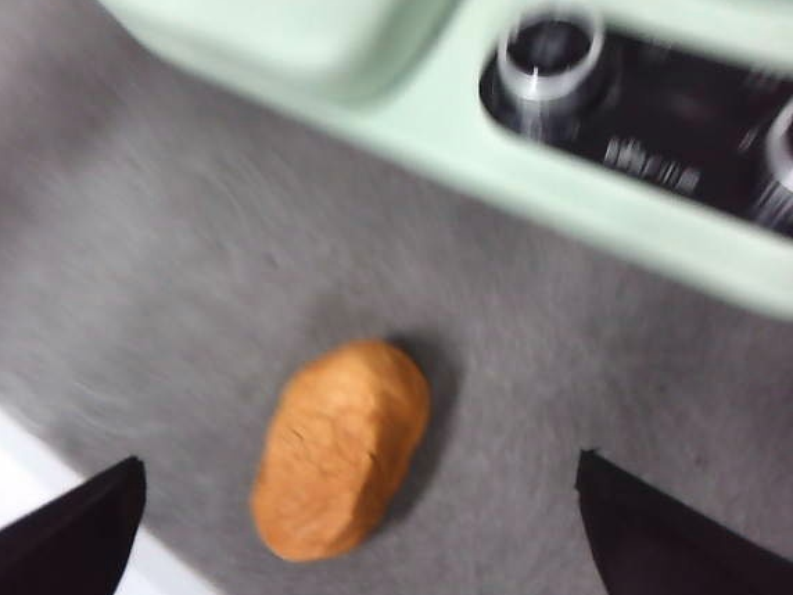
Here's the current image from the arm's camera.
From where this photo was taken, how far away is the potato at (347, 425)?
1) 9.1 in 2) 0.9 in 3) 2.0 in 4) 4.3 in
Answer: 1
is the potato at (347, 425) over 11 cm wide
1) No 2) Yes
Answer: 1
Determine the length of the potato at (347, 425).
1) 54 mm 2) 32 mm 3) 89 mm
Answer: 3
